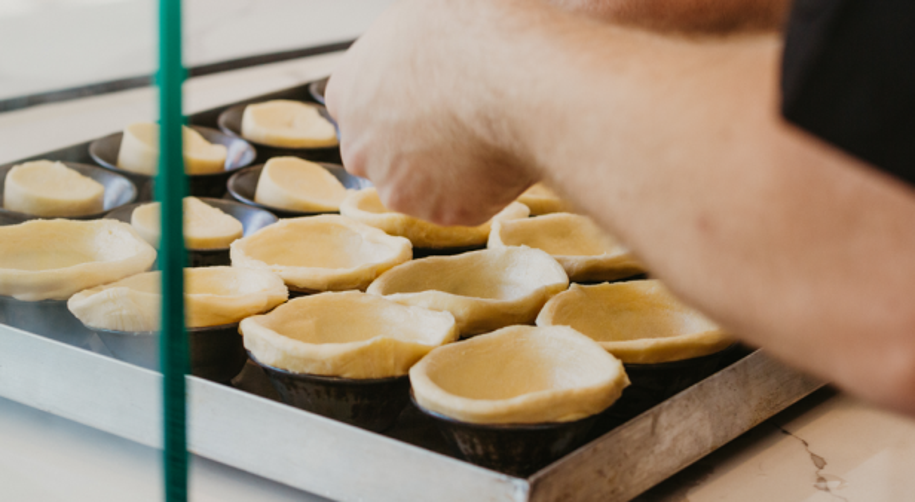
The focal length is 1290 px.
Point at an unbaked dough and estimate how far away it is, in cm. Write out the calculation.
Position in the image: (519, 377)
Edge pixels: (410, 380), (624, 373)
Size in the image = √((624 − 410)² + (380 − 373)²) = 214 px
Real size ≈ 7.8 cm
Depth = focal length × real size / size in the image = 1290 × 7.8 / 214 = 47.0 cm
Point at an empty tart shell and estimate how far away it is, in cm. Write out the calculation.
Position in the image: (198, 299)
Edge pixels: (70, 309), (285, 288)
Size in the image = √((285 − 70)² + (309 − 288)²) = 216 px
Real size ≈ 8.2 cm
Depth = focal length × real size / size in the image = 1290 × 8.2 / 216 = 49.0 cm
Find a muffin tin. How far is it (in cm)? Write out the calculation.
Position in the image: (226, 207)
Edge pixels: (106, 217), (275, 222)
Size in the image = √((275 − 106)² + (222 − 217)²) = 169 px
Real size ≈ 8.1 cm
Depth = focal length × real size / size in the image = 1290 × 8.1 / 169 = 61.8 cm
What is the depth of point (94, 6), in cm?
37.7
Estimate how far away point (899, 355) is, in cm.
28.4
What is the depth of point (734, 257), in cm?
29.3
